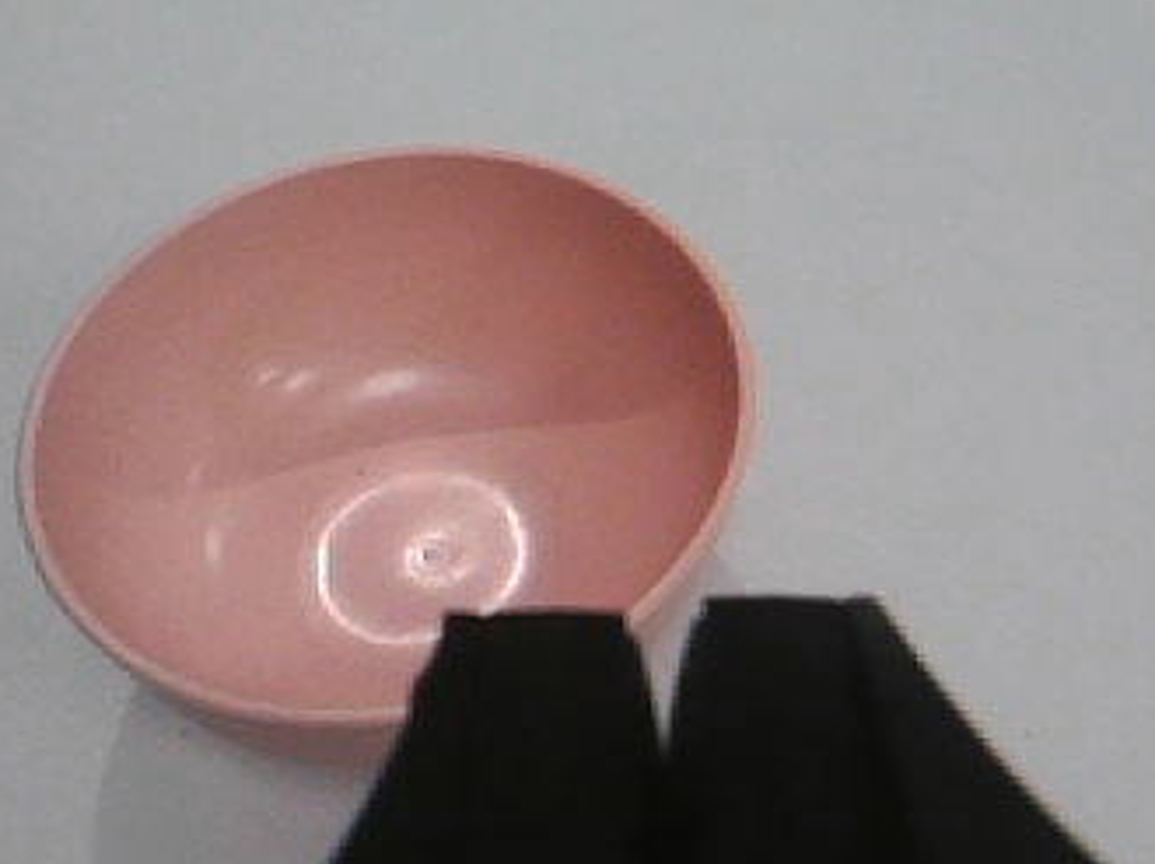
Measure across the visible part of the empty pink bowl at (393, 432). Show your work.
Actual size ≈ 13.0 cm
Edges: (44, 573), (719, 290)
Apparent size = √((719 - 44)² + (573 - 290)²) = 732 px
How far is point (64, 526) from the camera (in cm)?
30.7
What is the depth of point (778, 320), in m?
0.407
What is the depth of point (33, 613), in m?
0.361
